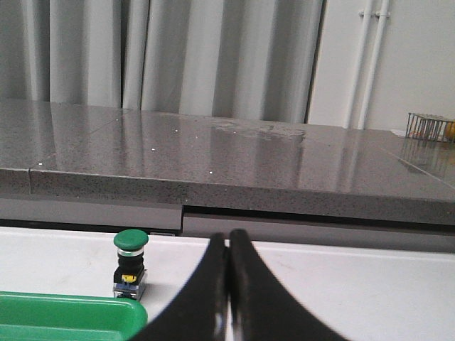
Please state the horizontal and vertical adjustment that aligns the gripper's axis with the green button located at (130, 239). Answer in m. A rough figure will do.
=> 0.11 metres to the left; 0.15 metres down
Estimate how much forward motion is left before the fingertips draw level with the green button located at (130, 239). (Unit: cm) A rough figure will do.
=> 24 centimetres
